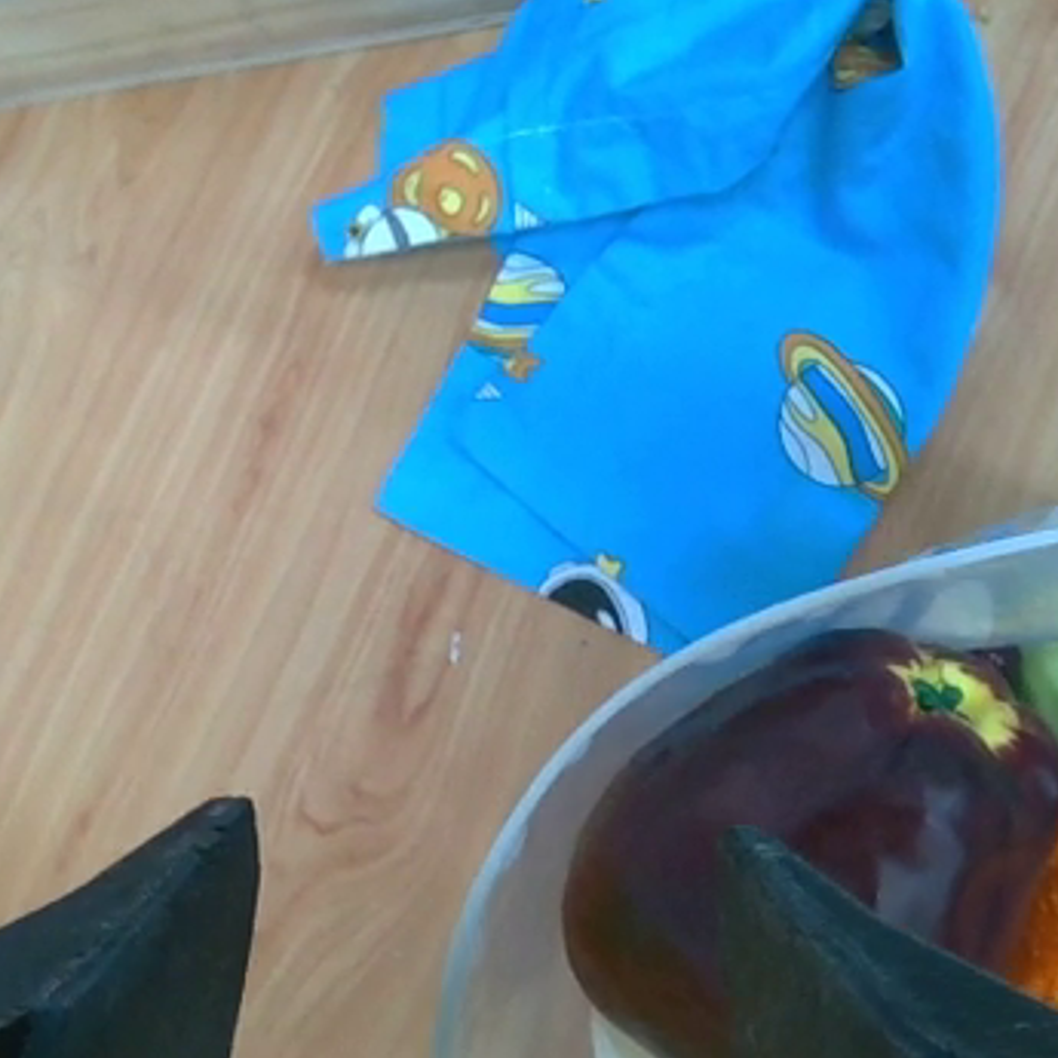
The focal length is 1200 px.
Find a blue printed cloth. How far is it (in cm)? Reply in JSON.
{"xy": [716, 154], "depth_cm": 33.9}
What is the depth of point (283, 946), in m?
0.38
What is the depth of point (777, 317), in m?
0.37
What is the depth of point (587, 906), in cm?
19.8
